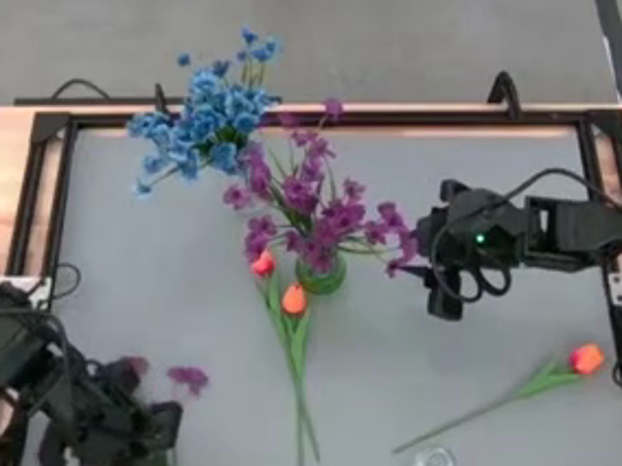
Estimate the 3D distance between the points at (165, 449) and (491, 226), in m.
0.439
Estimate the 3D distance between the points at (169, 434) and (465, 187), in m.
0.483
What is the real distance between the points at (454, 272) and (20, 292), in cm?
57.9
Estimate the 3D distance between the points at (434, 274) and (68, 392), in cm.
46.6
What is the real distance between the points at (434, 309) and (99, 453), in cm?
42.3
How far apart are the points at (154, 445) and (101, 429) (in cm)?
10.0
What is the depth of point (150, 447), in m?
0.775
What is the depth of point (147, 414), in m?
0.799
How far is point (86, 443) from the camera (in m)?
0.681
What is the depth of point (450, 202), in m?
0.912
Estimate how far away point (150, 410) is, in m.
0.802
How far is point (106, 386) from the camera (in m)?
0.797
